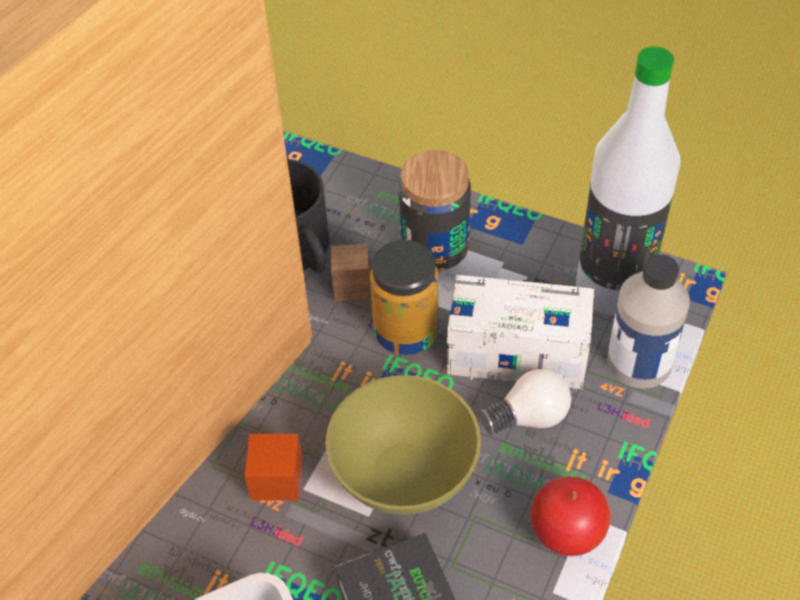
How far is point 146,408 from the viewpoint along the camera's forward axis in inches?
38.32

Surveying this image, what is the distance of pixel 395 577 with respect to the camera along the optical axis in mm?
990

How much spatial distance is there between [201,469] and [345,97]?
4.690 ft

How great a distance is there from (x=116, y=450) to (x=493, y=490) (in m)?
0.337

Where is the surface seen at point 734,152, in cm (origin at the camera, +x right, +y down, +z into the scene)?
(64.2, -28.3, 228.6)

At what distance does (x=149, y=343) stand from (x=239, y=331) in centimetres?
12.8

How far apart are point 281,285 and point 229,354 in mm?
79

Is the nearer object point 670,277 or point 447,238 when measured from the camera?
point 670,277

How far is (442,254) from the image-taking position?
1.206m

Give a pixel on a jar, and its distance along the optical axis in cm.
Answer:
(436,205), 115.1 cm

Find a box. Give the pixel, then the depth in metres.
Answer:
(518, 329), 1.090 metres

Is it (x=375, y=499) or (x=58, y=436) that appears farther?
(x=375, y=499)

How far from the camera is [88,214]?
796 millimetres

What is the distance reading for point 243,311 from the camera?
1037 mm

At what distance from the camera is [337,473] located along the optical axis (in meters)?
1.029

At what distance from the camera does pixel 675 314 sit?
3.475ft

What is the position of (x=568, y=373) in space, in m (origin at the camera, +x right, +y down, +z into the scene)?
(0.159, 0.069, 1.122)

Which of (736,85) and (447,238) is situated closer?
(447,238)

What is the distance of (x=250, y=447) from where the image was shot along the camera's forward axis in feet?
3.478
